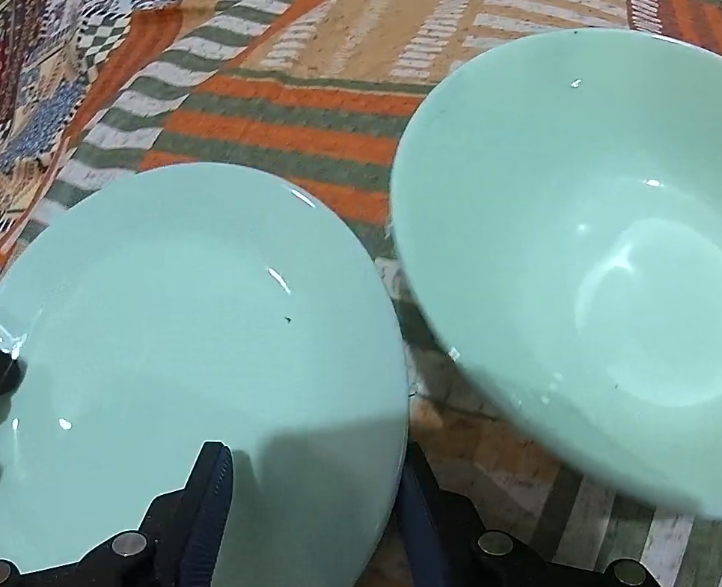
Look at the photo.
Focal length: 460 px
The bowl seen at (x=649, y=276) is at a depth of 12.4 centimeters.
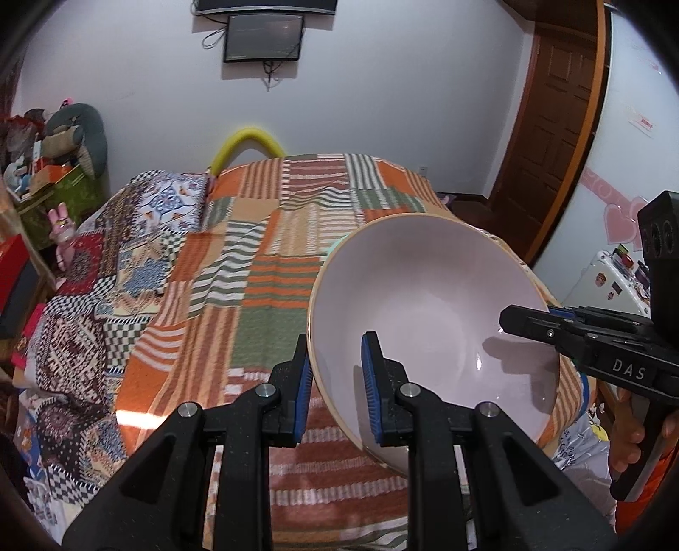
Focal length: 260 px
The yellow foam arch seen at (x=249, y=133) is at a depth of 124.5 centimeters.
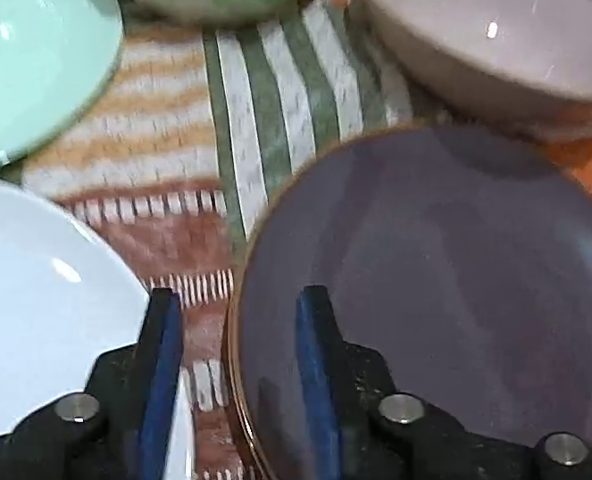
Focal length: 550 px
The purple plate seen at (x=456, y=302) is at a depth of 20.4 centimeters.
